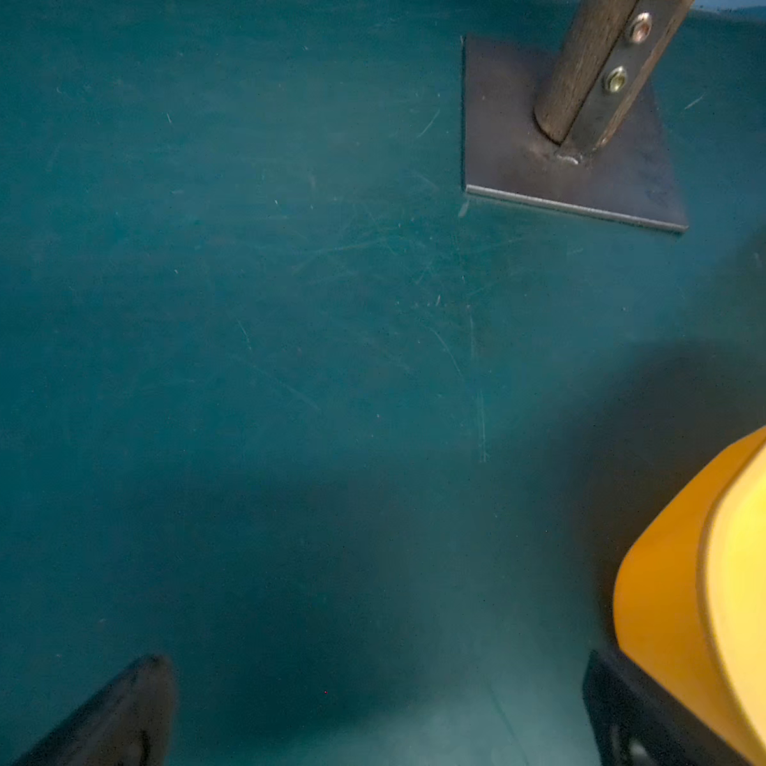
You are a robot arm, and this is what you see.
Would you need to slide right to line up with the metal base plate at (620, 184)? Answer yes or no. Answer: Yes
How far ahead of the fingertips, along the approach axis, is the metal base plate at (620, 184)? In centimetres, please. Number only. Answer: 22.7
